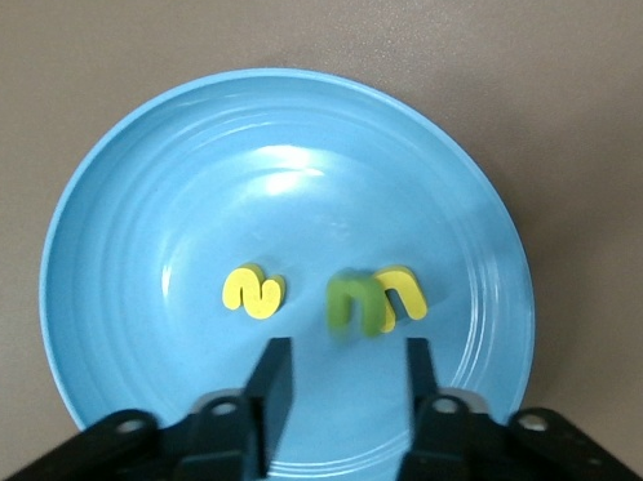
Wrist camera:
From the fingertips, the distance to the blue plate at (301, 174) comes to 79 millimetres.
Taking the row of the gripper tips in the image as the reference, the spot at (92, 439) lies below it.
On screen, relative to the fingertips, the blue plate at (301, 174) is higher.
